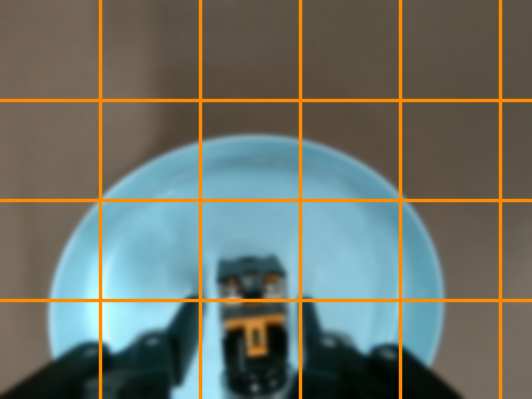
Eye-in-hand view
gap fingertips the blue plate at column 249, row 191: 6.9cm
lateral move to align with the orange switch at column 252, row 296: right 0.4cm
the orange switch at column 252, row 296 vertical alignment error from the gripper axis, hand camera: up 2.8cm
